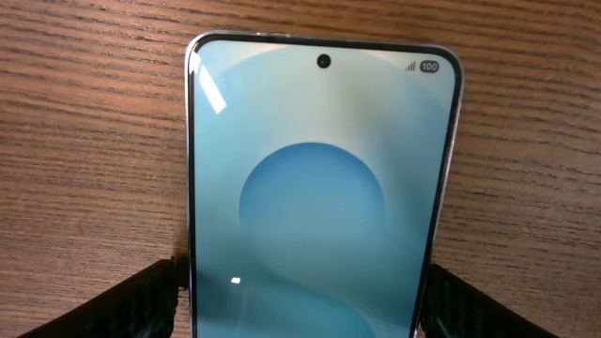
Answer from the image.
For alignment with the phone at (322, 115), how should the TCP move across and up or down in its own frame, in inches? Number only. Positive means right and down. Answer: 0.3, -2.0
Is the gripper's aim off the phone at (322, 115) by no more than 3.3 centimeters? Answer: no
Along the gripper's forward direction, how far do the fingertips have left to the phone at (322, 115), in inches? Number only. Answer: 0.3
